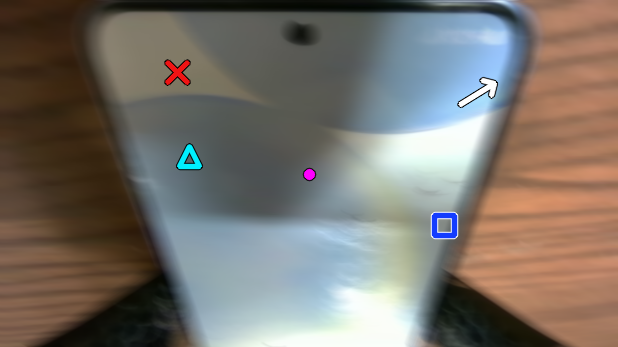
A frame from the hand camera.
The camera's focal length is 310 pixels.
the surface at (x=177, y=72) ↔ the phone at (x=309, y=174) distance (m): 0.031
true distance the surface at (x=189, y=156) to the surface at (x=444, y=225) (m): 0.057
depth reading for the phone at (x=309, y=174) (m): 0.064
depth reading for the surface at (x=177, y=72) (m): 0.054
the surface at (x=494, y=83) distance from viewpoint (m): 0.054
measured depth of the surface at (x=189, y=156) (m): 0.063
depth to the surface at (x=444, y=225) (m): 0.071
